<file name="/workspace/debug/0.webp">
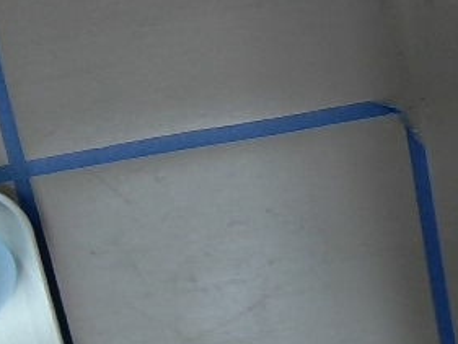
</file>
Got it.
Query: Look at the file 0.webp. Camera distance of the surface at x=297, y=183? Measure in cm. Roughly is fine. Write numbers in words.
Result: forty-six centimetres
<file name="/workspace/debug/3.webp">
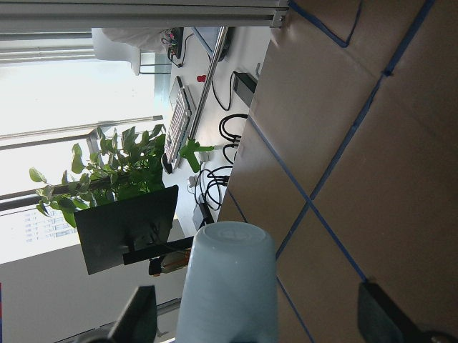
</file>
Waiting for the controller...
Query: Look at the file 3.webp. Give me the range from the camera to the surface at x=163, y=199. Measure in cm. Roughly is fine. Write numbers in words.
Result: one hundred eight centimetres
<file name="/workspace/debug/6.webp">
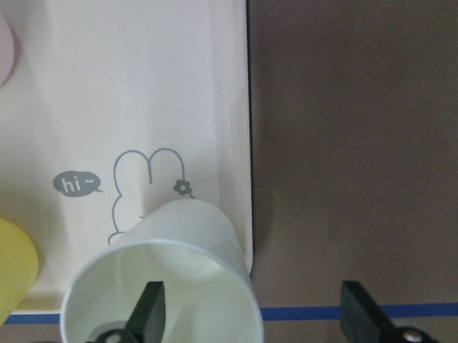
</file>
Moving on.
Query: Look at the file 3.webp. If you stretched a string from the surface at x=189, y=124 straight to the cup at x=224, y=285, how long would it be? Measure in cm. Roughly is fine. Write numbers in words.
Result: one hundred six centimetres
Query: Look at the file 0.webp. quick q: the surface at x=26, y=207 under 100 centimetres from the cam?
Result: yes
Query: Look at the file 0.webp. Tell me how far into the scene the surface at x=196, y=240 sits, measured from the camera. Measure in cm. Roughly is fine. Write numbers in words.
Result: forty-seven centimetres
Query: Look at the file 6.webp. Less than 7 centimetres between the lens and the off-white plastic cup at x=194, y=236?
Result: no
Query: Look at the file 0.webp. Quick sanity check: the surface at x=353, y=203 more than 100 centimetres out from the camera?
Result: no
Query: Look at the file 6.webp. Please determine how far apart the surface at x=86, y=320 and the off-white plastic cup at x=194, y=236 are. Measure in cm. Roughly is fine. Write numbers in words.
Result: six centimetres
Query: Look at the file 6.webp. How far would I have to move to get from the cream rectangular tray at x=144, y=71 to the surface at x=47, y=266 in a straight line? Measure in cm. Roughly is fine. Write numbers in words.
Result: fourteen centimetres
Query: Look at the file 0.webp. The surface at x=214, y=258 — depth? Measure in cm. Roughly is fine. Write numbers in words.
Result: forty-seven centimetres
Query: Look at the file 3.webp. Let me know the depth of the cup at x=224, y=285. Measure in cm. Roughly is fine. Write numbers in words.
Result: twenty centimetres
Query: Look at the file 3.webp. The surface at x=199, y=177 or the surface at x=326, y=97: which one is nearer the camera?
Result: the surface at x=326, y=97
